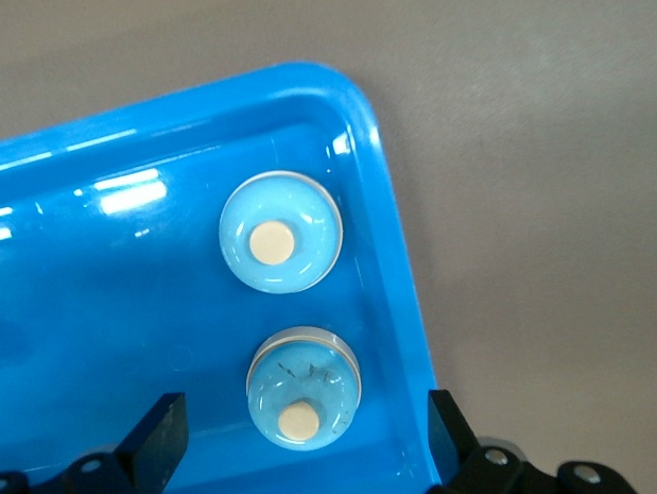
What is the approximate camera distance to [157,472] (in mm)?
125

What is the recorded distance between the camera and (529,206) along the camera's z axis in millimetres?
223

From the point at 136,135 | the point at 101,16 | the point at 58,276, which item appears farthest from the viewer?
the point at 58,276

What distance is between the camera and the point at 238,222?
19.0 cm

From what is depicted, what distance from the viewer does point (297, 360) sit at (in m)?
0.206

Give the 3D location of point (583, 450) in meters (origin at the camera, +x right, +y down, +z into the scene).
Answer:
(0.158, 0.126, 0.249)

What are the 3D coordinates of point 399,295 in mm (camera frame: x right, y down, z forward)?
(34, 24, 198)

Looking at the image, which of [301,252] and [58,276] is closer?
[301,252]

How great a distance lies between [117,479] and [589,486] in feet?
0.358

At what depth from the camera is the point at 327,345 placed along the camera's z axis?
0.216m

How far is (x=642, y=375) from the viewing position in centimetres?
24.0

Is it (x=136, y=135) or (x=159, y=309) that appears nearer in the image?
(x=136, y=135)

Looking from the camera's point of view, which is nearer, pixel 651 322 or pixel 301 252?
pixel 301 252

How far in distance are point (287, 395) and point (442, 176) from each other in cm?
13.9

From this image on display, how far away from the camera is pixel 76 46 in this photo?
21.1 cm

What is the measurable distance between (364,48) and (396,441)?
0.222 meters

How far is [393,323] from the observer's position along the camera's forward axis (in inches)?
7.91

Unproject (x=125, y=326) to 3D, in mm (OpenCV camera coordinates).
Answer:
(-116, 46, 236)

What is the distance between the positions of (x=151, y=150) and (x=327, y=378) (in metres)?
0.143

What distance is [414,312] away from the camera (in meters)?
0.200

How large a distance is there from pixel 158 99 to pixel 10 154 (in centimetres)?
7.2

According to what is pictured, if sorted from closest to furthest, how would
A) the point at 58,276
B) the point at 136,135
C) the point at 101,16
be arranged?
the point at 136,135, the point at 101,16, the point at 58,276

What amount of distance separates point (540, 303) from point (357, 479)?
15.2 cm
